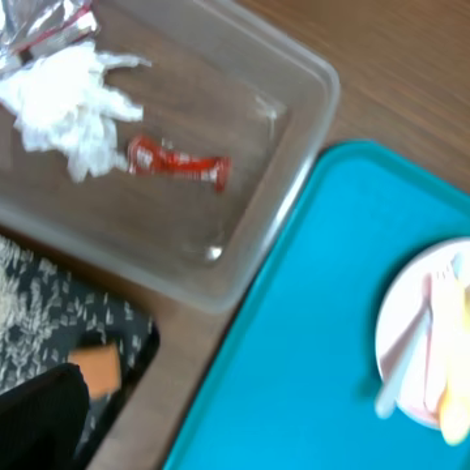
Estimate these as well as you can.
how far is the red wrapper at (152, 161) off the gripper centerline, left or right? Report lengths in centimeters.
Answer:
left: 10.9
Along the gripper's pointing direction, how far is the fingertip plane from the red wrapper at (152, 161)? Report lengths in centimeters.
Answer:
25.8
